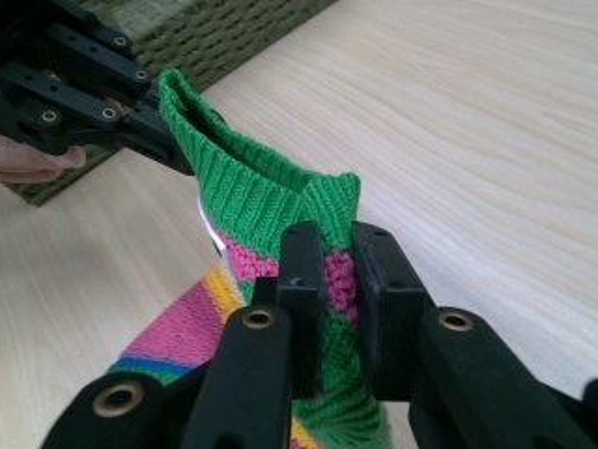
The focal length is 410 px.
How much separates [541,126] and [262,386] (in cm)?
28.5

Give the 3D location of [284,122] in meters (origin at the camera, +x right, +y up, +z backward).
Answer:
(-0.012, 0.083, -0.330)

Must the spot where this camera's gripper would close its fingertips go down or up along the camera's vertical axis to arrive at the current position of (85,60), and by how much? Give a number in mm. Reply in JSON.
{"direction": "up", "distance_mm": 86}

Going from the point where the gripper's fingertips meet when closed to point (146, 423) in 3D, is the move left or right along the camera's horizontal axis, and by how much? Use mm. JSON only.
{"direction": "left", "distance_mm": 26}

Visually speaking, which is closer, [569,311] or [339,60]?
[569,311]

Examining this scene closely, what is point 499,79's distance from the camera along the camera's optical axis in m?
0.300

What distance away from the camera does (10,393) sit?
0.834 ft

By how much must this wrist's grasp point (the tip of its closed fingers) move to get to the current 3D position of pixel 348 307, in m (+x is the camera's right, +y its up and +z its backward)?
(0.004, -0.012, 0.023)

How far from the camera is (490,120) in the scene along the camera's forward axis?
281 millimetres

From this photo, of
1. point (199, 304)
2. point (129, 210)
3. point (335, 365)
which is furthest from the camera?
point (129, 210)

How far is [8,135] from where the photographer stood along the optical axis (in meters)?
0.172

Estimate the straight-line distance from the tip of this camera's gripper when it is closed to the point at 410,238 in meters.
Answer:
0.147

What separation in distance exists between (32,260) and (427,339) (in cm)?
34.1

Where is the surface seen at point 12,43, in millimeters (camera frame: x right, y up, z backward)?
(-126, 79, -175)

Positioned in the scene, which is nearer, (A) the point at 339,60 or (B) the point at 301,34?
(A) the point at 339,60

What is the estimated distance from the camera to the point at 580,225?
0.744 feet

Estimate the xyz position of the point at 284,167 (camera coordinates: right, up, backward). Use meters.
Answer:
(-0.005, 0.020, -0.141)

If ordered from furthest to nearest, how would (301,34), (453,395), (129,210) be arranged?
(301,34) → (129,210) → (453,395)

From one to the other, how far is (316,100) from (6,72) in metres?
0.222

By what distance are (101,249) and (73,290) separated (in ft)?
0.115

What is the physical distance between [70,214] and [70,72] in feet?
0.557

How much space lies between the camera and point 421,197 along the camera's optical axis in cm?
26.1

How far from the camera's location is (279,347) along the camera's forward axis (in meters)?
0.060

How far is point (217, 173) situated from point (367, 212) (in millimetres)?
156

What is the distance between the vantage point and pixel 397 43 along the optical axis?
35.1 centimetres

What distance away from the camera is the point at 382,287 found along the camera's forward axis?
0.074 meters

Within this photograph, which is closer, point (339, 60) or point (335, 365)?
point (335, 365)
